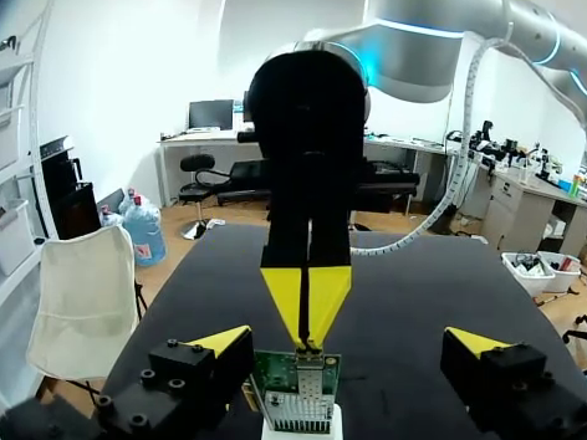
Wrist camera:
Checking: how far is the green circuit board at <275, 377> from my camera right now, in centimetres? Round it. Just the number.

15

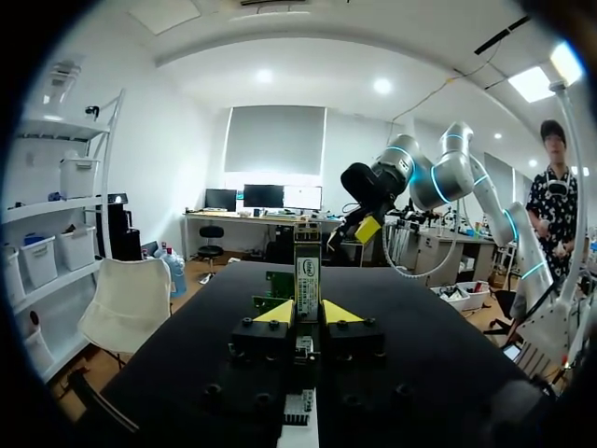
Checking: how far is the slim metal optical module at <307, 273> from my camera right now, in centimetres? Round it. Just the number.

11

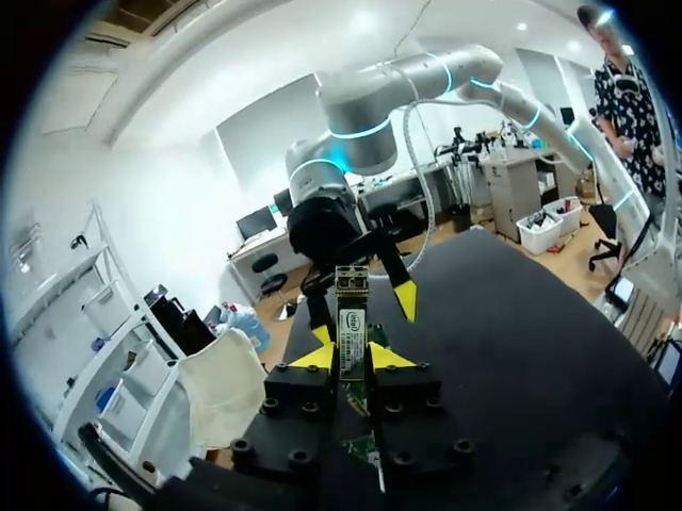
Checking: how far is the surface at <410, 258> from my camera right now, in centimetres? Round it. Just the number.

72

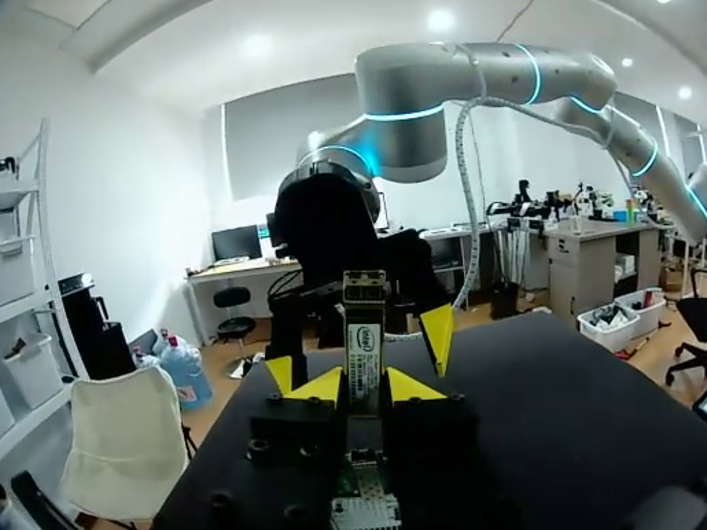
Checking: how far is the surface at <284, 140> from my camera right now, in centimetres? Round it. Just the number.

283

